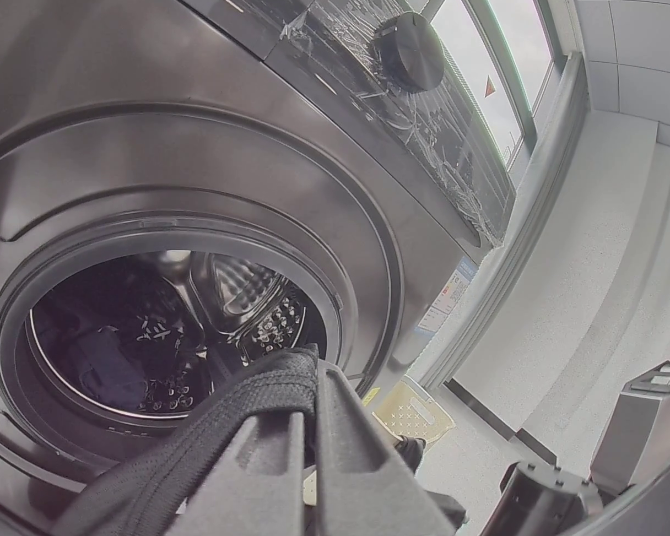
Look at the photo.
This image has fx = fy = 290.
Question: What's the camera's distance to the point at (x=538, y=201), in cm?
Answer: 189.1 cm

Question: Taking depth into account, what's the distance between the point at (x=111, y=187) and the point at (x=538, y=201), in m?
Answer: 2.457 m

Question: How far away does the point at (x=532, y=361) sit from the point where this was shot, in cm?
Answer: 204.0 cm

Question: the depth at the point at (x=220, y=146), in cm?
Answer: 15.4 cm

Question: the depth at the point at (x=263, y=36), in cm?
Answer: 12.4 cm

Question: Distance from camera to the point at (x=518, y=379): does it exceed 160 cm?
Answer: Yes

